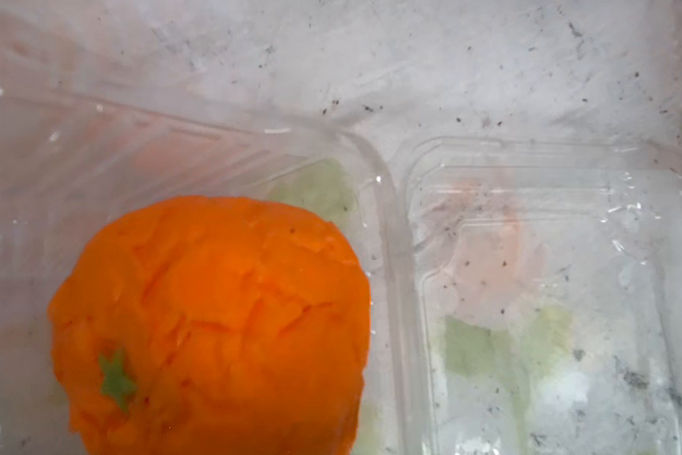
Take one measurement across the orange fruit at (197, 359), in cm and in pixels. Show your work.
Actual span ≈ 6.4 cm
Opposite edges: (53, 359), (365, 359)
Apparent span = 365 - 53 = 312 px
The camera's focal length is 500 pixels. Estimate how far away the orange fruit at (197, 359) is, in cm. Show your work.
Depth = focal length * actual span / apparent span = 500 * 6.4 / 312 = 10.3 cm
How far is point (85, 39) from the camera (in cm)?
14.0
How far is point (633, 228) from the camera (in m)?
0.18
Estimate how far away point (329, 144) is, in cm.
15.4
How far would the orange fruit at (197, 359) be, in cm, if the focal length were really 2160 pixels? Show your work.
Depth = focal length * actual span / apparent span = 2160 * 6.4 / 312 = 44.3 cm
